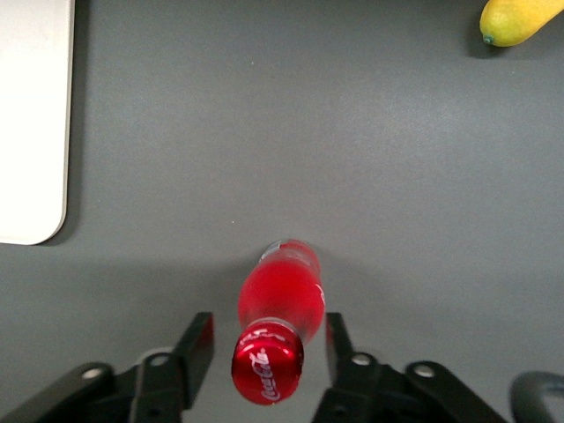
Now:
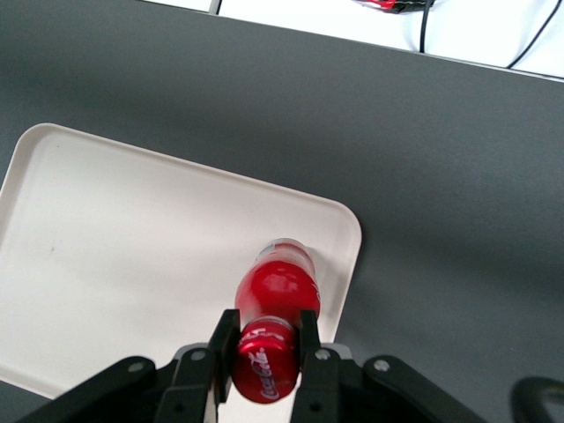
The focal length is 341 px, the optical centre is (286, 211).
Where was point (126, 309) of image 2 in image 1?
out of view
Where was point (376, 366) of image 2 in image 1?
on the gripper
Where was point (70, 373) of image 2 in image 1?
out of view
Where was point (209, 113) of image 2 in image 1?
out of view
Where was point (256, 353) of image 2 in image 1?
moved
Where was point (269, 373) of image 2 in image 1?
moved
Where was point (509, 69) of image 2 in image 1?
out of view
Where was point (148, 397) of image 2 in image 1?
on the gripper
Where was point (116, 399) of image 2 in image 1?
on the gripper
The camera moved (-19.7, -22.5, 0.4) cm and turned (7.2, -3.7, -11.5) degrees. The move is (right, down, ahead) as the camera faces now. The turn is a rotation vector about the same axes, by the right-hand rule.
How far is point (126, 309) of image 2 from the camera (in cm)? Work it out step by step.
In image 1: out of view, so can't triangulate
Estimated depth ≈ 34.9 cm
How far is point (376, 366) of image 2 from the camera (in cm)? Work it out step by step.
In image 1: it moves with the camera, so can't triangulate
Estimated depth ≈ 10.1 cm
